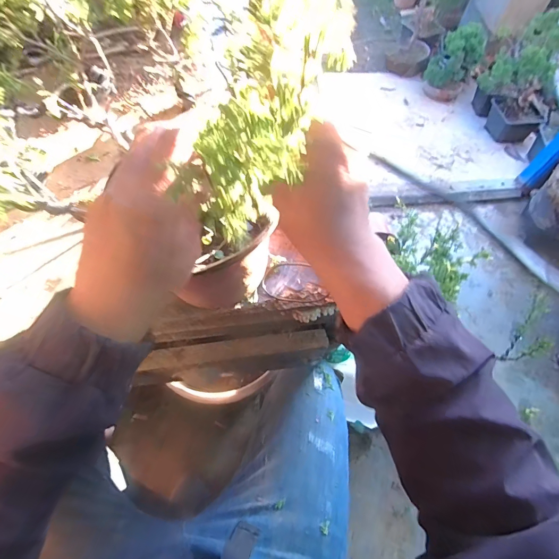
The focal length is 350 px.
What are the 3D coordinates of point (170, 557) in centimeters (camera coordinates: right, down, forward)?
(-12.9, 33.0, 41.3)

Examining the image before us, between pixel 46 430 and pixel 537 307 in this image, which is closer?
pixel 46 430

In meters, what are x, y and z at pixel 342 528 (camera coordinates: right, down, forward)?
(0.089, 0.352, 0.491)

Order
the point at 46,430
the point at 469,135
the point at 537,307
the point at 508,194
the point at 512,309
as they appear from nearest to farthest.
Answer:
the point at 46,430
the point at 537,307
the point at 512,309
the point at 508,194
the point at 469,135

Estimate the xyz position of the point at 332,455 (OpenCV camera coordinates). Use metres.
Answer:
(0.078, 0.259, 0.514)

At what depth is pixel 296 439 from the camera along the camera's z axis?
0.51 meters

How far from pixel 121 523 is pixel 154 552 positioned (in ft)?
0.23

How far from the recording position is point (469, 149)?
4.490ft

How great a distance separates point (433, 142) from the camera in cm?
139.0

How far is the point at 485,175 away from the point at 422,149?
0.820 ft

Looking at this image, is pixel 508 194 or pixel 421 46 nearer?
pixel 508 194

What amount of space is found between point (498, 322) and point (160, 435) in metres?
0.98

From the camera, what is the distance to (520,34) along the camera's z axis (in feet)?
4.47

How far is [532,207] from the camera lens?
1061 millimetres

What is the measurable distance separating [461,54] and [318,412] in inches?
61.20

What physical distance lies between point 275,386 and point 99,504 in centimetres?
29.7

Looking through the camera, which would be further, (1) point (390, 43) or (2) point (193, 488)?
(1) point (390, 43)

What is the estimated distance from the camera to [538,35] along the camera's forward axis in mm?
1306

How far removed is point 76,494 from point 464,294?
3.468ft

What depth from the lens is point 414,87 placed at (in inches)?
62.67

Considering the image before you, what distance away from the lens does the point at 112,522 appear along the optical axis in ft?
1.53

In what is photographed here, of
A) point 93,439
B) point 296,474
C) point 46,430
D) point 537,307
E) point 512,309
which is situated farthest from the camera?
point 512,309

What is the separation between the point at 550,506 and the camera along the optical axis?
20.4cm
